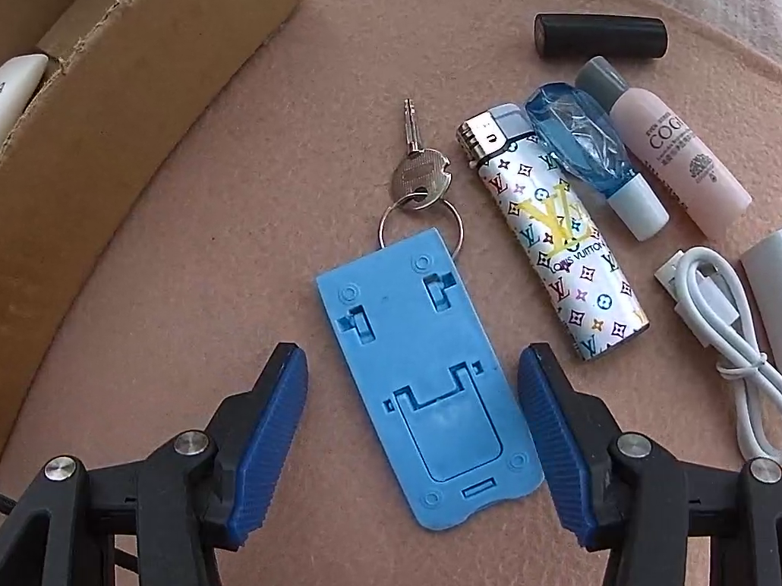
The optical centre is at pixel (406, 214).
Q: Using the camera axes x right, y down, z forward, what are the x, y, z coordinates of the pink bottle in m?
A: 0.081, -0.024, 0.127
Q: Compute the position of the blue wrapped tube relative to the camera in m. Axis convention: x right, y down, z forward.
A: 0.051, -0.021, 0.124
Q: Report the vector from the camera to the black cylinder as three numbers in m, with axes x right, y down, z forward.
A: 0.070, -0.072, 0.153
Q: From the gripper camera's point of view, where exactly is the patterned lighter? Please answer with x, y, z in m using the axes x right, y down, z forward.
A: 0.039, 0.002, 0.126
